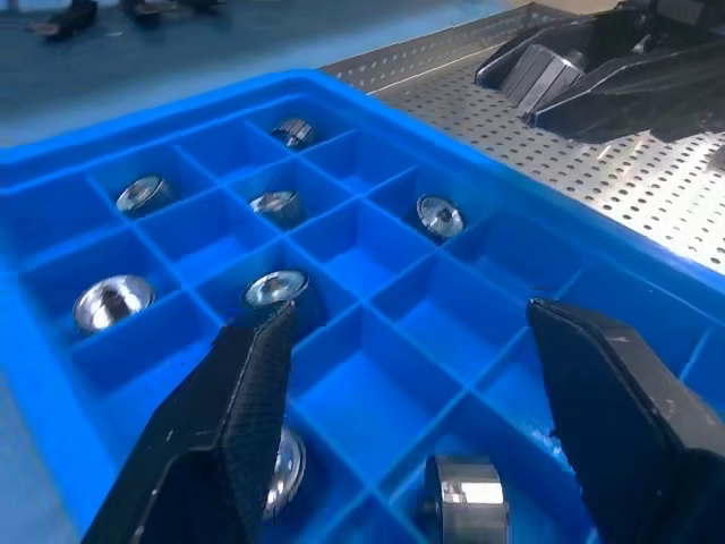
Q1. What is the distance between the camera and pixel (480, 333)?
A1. 22.3 cm

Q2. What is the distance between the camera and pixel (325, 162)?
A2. 29.4 cm

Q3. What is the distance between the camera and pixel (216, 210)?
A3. 25.7 cm

